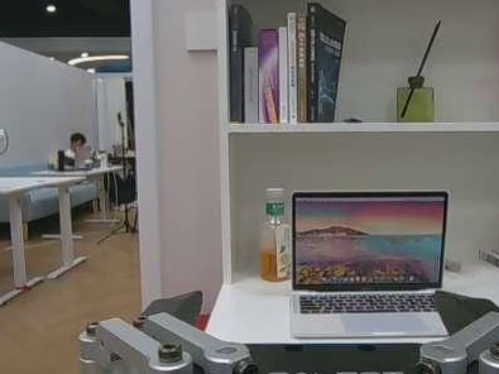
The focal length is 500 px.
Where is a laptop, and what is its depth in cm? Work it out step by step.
Position in the image: (365, 248)
Edge pixels: (293, 264), (442, 264)
Apparent span = 442 - 293 = 149 px
True span ≈ 29.4 cm
Distance = focal length * true span / apparent span = 500 * 29.4 / 149 = 98.7 cm
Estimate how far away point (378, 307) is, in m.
0.903
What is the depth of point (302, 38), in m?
1.072
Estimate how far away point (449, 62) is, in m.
1.274
